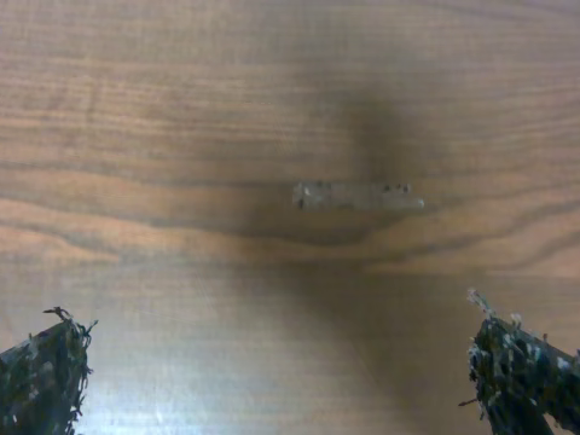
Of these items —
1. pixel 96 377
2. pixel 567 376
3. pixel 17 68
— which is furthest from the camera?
pixel 17 68

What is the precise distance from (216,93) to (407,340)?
0.623 ft

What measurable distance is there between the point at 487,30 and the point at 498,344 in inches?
11.13

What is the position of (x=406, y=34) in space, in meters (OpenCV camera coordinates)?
(0.083, -0.131, 0.283)

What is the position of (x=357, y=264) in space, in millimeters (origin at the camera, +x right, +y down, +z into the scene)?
(39, 27, 234)

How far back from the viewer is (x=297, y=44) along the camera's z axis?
0.881 ft

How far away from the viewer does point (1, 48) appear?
23.8 centimetres

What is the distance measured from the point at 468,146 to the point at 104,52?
0.247 m

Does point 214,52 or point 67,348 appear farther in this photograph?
point 214,52

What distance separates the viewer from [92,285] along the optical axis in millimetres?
210

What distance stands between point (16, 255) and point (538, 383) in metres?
0.238

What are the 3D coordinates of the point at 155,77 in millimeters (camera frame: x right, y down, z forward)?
(-87, -90, 247)

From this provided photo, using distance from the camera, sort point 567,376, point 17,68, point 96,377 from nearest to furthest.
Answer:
point 567,376, point 96,377, point 17,68

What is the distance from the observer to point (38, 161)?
0.731 feet

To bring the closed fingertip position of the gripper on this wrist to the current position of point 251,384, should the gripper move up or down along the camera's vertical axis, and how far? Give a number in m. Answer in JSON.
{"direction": "down", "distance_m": 0.055}

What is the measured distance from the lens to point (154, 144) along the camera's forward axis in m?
0.236

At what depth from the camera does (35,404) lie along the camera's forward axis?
76mm

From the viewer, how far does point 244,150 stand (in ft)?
0.797

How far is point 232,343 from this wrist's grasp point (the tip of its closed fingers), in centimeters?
12.6

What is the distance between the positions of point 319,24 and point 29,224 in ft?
0.744

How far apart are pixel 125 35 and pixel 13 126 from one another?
91 millimetres

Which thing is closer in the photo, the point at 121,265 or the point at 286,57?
the point at 121,265

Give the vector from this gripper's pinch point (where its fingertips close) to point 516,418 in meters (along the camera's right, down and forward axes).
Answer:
(0.053, 0.008, -0.010)

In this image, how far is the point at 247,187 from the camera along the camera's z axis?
0.237 m

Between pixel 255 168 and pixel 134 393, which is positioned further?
pixel 255 168

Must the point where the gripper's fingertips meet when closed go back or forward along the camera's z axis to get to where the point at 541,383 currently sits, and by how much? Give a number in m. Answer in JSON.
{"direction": "back", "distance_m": 0.020}

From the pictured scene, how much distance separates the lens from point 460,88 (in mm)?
277
